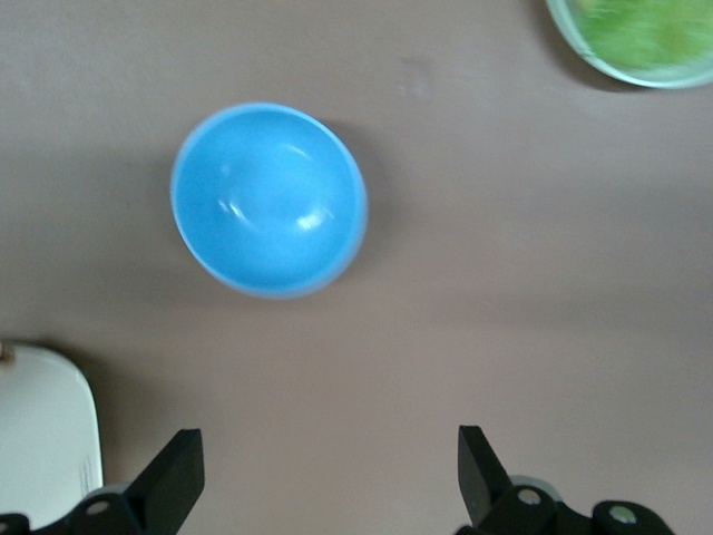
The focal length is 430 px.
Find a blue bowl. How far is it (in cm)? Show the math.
Position in the image: (269, 194)
Edges: (203, 266), (334, 135)
Size in the image = sqrt((334 - 203)^2 + (266 - 135)^2) = 185 px
True size: about 13.5 cm
Depth = focal length * true size / size in the image = 430 * 13.5 / 185 = 31.4 cm
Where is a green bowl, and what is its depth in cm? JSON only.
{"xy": [692, 73], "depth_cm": 30.6}
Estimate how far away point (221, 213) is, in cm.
33.9
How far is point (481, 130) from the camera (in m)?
0.34
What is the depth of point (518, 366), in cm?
41.1
